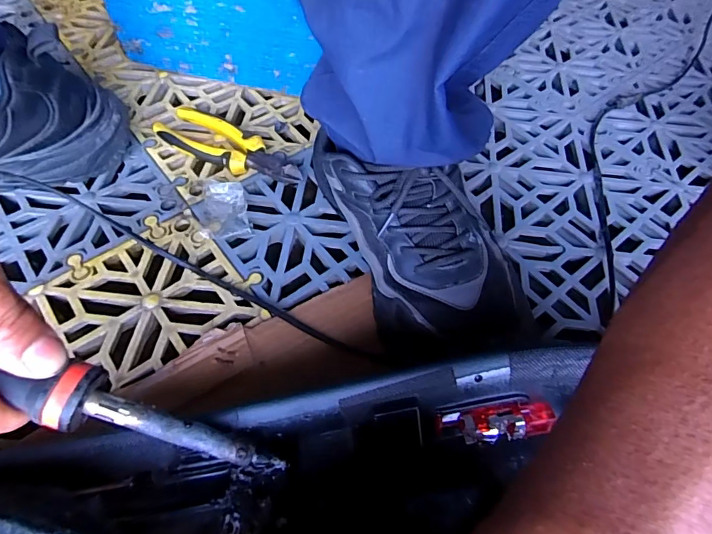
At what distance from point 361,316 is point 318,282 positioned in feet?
0.16

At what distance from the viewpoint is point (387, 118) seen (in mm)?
232

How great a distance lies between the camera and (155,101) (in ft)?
1.59

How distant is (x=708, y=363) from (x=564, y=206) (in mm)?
368

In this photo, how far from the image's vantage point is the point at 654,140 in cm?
47.1

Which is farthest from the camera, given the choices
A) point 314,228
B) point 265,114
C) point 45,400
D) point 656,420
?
point 265,114

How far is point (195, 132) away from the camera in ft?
1.50

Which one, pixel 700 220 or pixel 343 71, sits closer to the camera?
pixel 700 220

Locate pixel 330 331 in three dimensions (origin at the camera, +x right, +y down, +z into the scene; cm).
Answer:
(-1.9, 4.9, 33.1)

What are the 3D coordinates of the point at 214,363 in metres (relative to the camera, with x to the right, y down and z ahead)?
(-0.100, 0.068, 0.314)

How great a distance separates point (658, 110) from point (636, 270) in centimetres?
23.7

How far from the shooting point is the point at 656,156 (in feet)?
1.49

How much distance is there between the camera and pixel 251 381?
311 mm

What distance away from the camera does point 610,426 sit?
0.337 feet

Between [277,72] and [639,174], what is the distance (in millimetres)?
392

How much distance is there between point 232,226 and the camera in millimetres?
385

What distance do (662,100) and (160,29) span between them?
1.872ft

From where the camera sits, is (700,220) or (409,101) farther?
(409,101)

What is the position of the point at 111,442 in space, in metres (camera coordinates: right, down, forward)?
(-0.123, 0.088, 0.225)

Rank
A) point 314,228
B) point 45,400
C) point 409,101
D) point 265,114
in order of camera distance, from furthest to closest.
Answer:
point 265,114 → point 314,228 → point 409,101 → point 45,400

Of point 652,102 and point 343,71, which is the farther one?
point 652,102

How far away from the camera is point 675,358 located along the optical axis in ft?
0.32

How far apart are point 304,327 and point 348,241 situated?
0.09m
